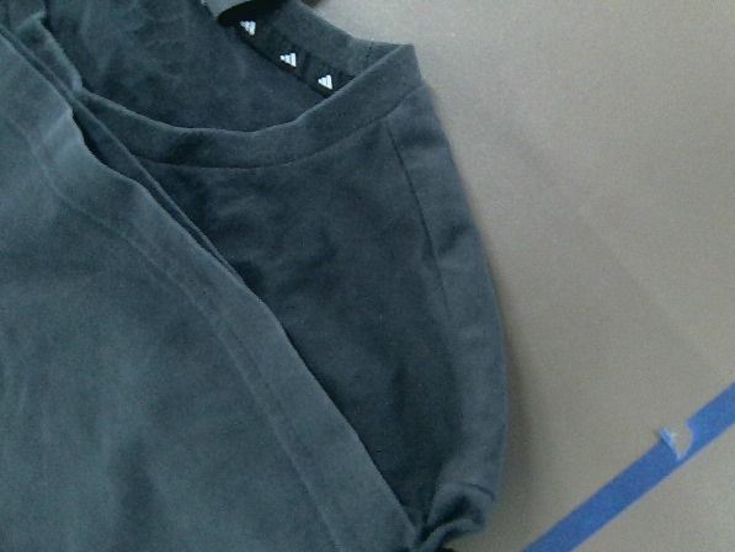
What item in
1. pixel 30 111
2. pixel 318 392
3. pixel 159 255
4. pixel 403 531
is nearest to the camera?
pixel 403 531

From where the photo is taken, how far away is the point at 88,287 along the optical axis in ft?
0.75

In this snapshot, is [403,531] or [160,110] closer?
[403,531]

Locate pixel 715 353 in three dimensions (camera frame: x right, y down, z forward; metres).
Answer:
(0.115, 0.026, 0.187)

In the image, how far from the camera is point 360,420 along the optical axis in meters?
0.20

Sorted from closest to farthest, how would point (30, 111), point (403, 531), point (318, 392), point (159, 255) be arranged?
point (403, 531), point (318, 392), point (159, 255), point (30, 111)

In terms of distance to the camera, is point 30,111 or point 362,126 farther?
point 30,111

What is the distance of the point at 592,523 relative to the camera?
19.2 cm

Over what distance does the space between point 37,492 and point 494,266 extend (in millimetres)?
197

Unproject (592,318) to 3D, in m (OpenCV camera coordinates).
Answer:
(0.077, 0.015, 0.195)

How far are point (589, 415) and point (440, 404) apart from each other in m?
0.05

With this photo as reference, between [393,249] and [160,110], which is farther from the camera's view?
[160,110]

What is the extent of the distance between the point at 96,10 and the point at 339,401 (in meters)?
0.20

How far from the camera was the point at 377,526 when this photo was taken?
0.18 meters

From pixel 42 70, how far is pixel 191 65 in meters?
0.07

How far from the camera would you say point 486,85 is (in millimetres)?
205

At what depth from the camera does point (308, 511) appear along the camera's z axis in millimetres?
187

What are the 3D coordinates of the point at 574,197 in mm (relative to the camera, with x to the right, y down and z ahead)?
(72, -27, 198)

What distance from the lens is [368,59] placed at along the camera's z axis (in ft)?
0.70

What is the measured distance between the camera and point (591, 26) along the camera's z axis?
7.83 inches

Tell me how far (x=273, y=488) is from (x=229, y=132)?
0.439ft

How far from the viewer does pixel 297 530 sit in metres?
0.19
